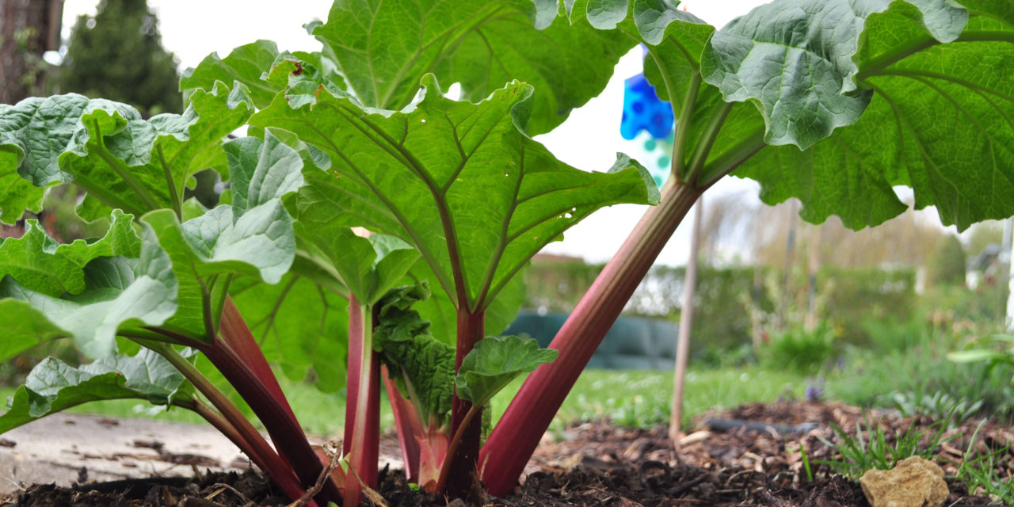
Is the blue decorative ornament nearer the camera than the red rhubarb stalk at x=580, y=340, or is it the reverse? red rhubarb stalk
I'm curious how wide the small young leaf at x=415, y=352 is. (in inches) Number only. 1.9
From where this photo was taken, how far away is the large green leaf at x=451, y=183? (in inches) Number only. 22.8
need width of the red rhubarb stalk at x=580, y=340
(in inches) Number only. 1.1
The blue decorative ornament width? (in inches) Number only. 4.2
